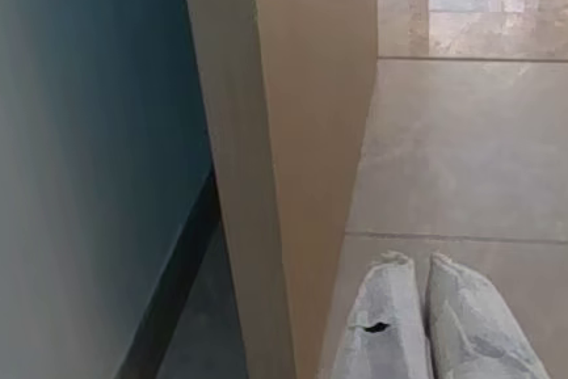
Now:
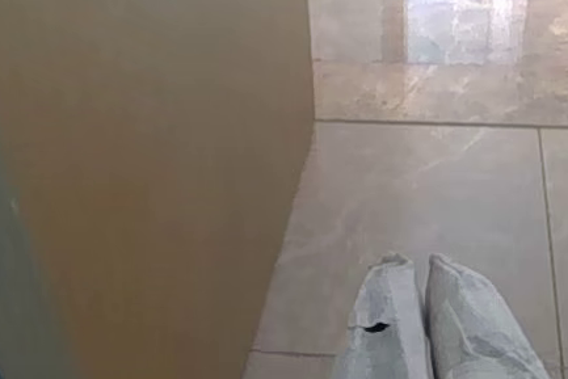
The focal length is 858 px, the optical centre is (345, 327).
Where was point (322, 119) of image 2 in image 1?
[383, 57]
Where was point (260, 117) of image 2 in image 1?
[352, 32]
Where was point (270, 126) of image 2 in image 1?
[356, 44]
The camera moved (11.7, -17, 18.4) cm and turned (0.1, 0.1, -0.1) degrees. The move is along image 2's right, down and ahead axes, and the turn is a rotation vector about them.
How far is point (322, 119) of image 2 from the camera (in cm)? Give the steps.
In image 1: (383, 57)
Lens distortion: small
Without the rotation = (383, 57) rotated by (-0.1, -0.1, 0.1) degrees = (382, 59)
Shift in x = 382 − 322 = 60 px
Pixels from centre = 382 − 345 = 37 px
Depth = (focal length × move right − pixels from centre × move ahead) / shift = (858 × 11.7 − 37 × 18.4) / 60 = (10038.6 − 680.8) / 60 = 9357.8 / 60 = 156.0 cm
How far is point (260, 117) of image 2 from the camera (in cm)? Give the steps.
In image 1: (352, 32)
Lens distortion: small
Without the rotation = (352, 32) rotated by (-0.1, -0.1, 0.1) degrees = (351, 34)
Shift in x = 351 − 260 = 91 px
Pixels from centre = 351 − 345 = 6 px
Depth = (focal length × move right − pixels from centre × move ahead) / shift = (858 × 11.7 − 6 × 18.4) / 91 = (10038.6 − 110.4) / 91 = 9928.2 / 91 = 109.1 cm
